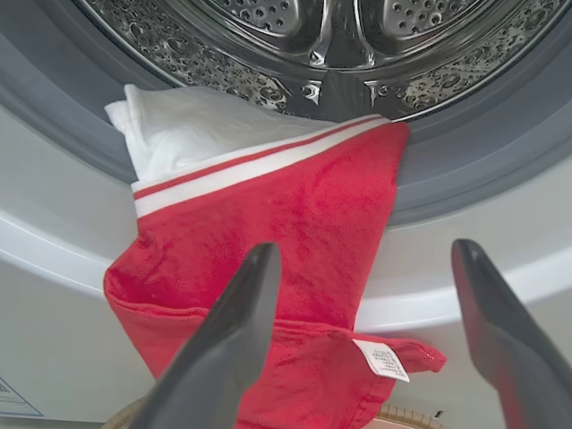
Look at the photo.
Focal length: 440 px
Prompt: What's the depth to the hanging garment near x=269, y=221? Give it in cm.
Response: I'd say 19.3cm.

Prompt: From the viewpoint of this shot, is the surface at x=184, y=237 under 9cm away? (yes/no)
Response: no

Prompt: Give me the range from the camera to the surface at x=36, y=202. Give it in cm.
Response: 23.1cm or so.

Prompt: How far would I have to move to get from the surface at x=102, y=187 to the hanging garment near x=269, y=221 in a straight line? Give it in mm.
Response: About 82mm apart.

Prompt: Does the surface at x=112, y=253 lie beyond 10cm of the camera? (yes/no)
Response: yes

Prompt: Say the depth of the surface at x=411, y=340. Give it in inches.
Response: The depth is 8.7in.

